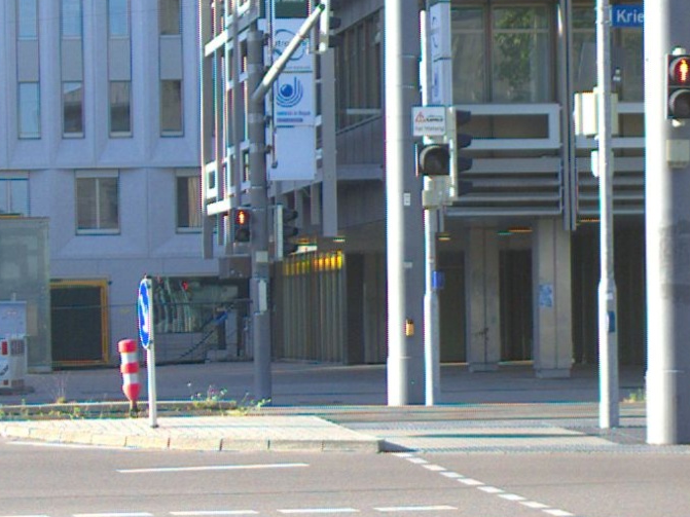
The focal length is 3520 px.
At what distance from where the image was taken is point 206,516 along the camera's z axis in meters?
22.7

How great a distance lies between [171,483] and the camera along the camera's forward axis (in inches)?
1003

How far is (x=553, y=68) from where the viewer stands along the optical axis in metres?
72.7

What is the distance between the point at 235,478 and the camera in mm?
25851

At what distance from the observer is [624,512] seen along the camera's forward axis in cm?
2277

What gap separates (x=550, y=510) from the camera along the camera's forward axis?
23135 millimetres

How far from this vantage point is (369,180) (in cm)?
6706

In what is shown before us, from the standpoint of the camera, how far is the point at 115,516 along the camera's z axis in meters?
22.7

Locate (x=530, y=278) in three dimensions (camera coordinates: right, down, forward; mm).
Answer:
(3933, 413, 74887)

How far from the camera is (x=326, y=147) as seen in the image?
6699 cm
